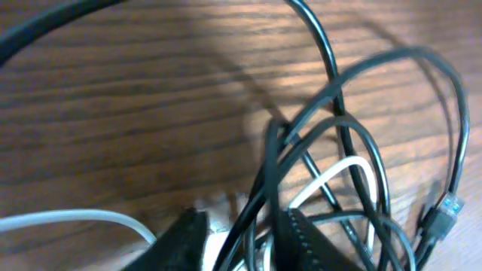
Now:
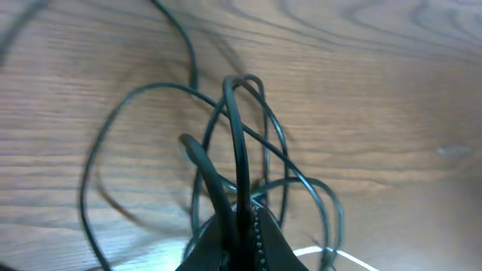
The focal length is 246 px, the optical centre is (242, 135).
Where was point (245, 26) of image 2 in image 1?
out of view
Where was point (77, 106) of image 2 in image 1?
out of view
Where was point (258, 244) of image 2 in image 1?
on the gripper
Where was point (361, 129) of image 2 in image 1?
[440, 53]
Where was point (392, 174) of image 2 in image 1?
out of view
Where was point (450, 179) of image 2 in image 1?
out of view
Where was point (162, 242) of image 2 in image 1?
out of view
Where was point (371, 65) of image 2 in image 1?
out of view
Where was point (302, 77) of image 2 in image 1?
out of view
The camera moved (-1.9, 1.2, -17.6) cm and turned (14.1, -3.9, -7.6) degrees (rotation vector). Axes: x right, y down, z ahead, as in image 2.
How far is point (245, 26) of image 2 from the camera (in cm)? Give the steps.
Match in image 1: out of view, so can't triangulate
Depth by eye: about 28.7 cm
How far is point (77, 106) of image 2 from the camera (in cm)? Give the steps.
Match in image 1: out of view, so can't triangulate
Depth by eye: about 22.3 cm
